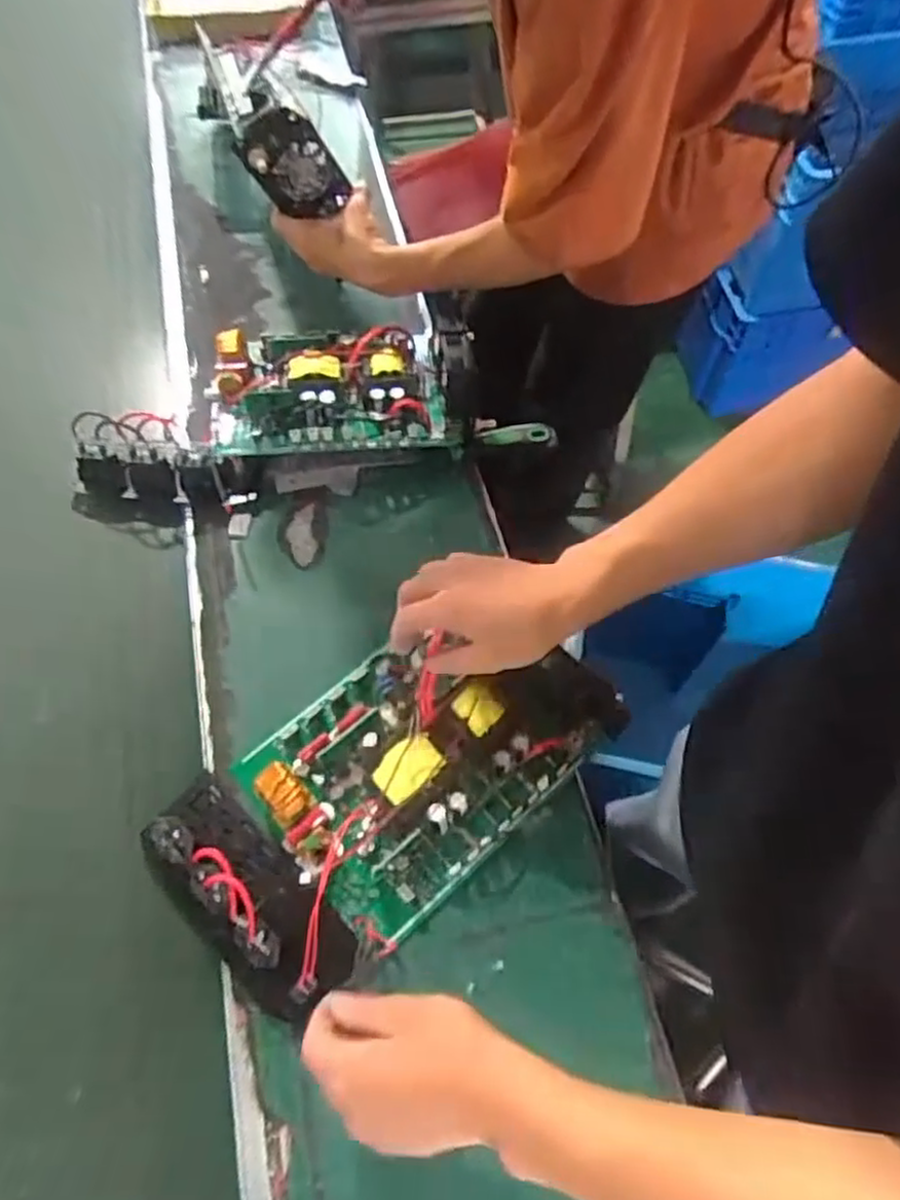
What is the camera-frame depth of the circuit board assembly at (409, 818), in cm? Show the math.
Edges: (309, 880), (560, 649)
Actual span parallel to the image plane ≈ 27.1 cm
Span in pixels = √((560 - 309)² + (880 - 649)²) = 341 px
Focal length ≈ 730 px
Depth = focal length × actual span / span in pixels = 730 × 27.1 / 341 = 58.0 cm
